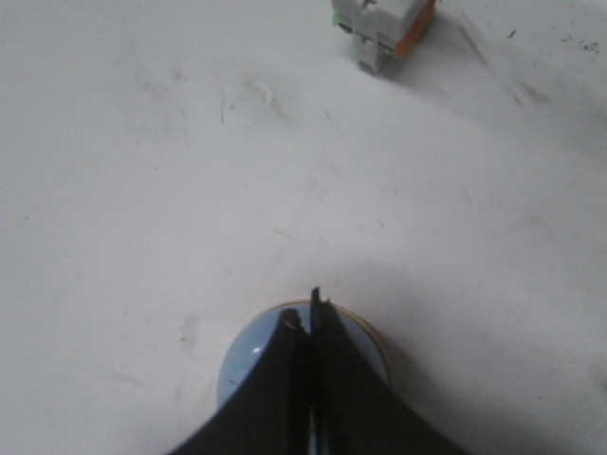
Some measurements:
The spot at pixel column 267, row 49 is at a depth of 21.5 centimeters.
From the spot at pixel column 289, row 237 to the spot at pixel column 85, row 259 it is 8.9 centimeters.
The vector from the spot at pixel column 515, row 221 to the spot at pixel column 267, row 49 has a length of 13.0 centimeters.
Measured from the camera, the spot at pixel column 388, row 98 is 20.3 centimeters away.
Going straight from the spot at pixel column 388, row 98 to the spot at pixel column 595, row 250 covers 10.1 centimeters.
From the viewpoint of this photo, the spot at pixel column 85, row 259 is 20.2 centimeters away.
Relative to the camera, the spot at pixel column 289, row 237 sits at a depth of 19.4 centimeters.
